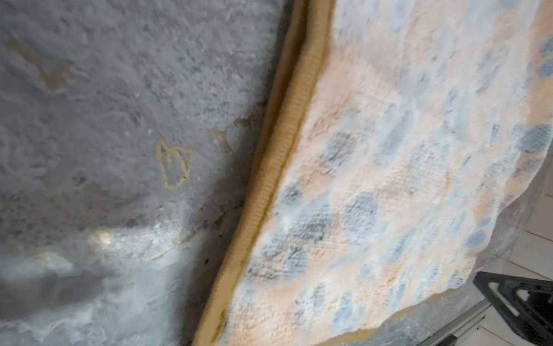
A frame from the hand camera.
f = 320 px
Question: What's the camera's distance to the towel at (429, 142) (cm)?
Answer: 19 cm.

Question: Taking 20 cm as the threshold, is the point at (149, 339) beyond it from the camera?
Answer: nope

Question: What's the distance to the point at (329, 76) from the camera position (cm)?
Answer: 12 cm.

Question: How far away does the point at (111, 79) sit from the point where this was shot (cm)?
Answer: I'd estimate 8 cm.

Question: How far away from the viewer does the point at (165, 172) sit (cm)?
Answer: Roughly 10 cm from the viewpoint.

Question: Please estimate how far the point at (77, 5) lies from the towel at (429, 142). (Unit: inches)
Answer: 7 in or so.

